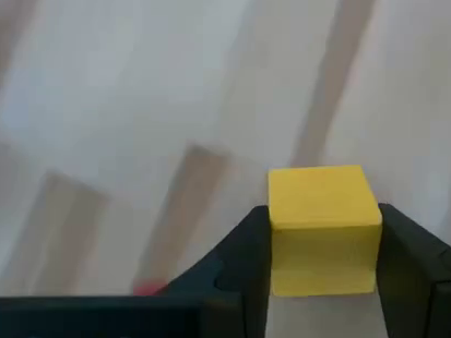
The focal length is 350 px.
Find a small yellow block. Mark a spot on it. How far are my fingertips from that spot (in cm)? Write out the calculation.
Where the fingertips would meet: at (312, 224), depth ≈ 10.9 cm
Small yellow block: at (322, 226), depth ≈ 8.8 cm
Forward = object depth - fingertip depth = 8.8 - 10.9 = -2.1 cm
Right of the fingertips ≈ 0.1 cm
Down from the fingertips ≈ -0.3 cm
Total distance = √(forward² + right² + down²) = √((-2.1)² + 0.1² + (-0.3)²) = 2.1 cm
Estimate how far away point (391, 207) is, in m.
0.102
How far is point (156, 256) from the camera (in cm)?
11.2
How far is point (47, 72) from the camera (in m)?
0.124
